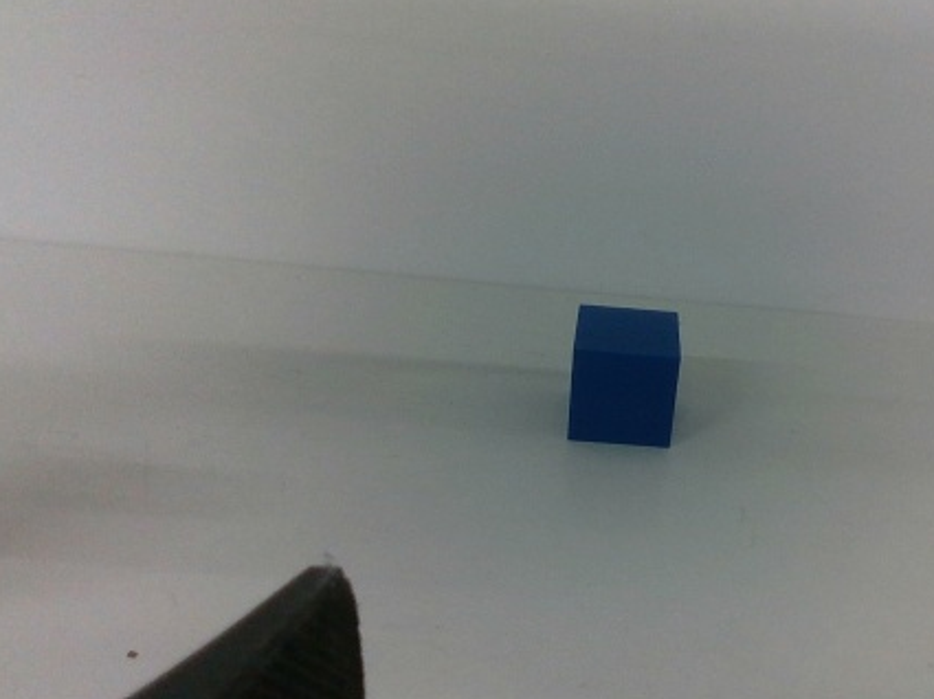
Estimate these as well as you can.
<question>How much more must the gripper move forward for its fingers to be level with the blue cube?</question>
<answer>roughly 35.5 centimetres</answer>
